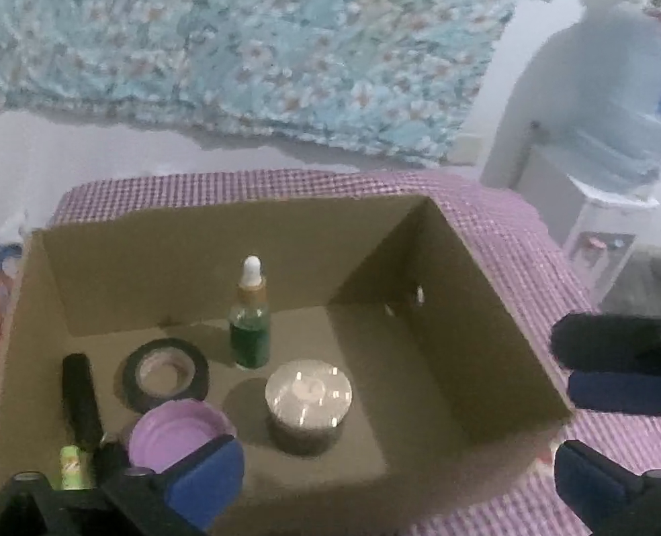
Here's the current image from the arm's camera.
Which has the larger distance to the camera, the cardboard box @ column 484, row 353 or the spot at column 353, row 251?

The spot at column 353, row 251 sits farther back.

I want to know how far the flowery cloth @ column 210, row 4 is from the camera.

Maybe 32.4 in.

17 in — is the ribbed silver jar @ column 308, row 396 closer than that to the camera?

Yes.

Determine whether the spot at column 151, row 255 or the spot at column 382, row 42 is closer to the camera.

It's the spot at column 151, row 255.

